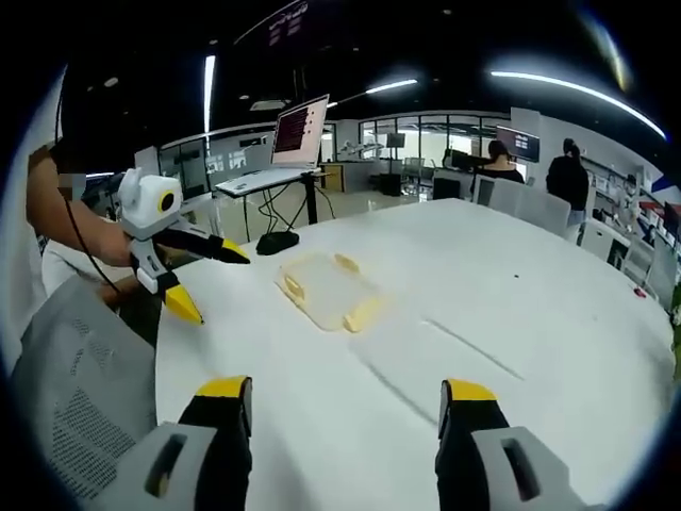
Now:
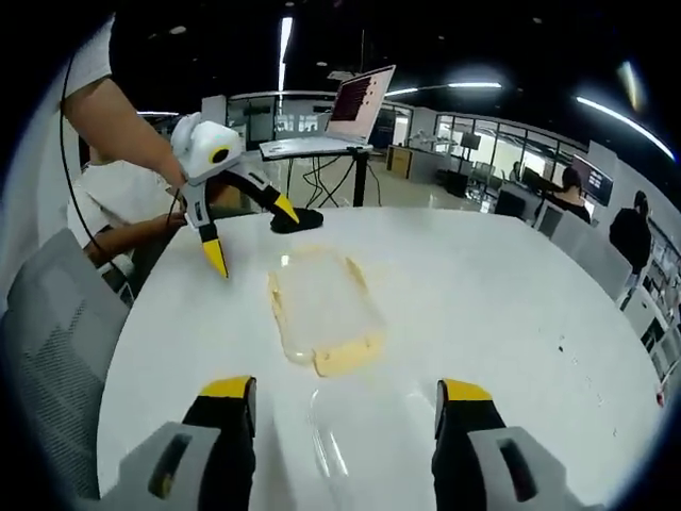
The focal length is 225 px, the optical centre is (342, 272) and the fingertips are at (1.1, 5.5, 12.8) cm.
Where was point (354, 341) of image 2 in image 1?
[365, 305]
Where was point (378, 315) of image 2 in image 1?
[374, 286]
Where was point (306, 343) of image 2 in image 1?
[332, 315]
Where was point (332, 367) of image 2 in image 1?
[359, 323]
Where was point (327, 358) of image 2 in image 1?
[352, 318]
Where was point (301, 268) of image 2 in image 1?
[303, 271]
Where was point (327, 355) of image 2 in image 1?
[351, 316]
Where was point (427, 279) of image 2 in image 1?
[399, 257]
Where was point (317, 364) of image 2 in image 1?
[349, 324]
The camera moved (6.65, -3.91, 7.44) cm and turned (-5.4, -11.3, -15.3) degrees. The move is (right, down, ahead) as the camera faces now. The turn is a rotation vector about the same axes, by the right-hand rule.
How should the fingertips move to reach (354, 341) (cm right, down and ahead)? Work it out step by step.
In image 1: (365, 305)
Lens distortion: small
Corrected for the turn = (365, 305) rotated by (5.4, 11.3, 15.3) degrees = (403, 296)
Disparity in x = 403 - 354 = 49 px
Pixels from centre = 403 - 342 = 61 px
Depth = (focal length * move right - pixels from centre * move ahead) / disparity = (225 * 6.65 - 61 * 7.44) / 49 = (1496.25 - 453.84) / 49 = 1042.41 / 49 = 21.3 cm
Right of the camera ~ 1.1 cm
Down from the camera ~ 6.8 cm
From the fingertips = (right, down, depth) - fingertips = (1.1, 6.8, 21.3) - (1.1, 5.5, 12.8) = (0.0, 1.3, 8.5) cm
Between the fingers? no
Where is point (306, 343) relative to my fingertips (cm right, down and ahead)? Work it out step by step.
In image 1: (332, 315)
Lens distortion: small
Corrected for the turn = (332, 315) rotated by (5.4, 11.3, 15.3) degrees = (368, 295)
Disparity in x = 368 - 306 = 62 px
Pixels from centre = 368 - 342 = 26 px
Depth = (focal length * move right - pixels from centre * move ahead) / disparity = (225 * 6.65 - 26 * 7.44) / 62 = (1496.25 - 193.44) / 62 = 1302.81 / 62 = 21.0 cm
Right of the camera ~ -3.5 cm
Down from the camera ~ 6.9 cm
From the fingertips = (right, down, depth) - fingertips = (-3.5, 6.9, 21.0) - (1.1, 5.5, 12.8) = (-4.6, 1.4, 8.2) cm
Between the fingers? no
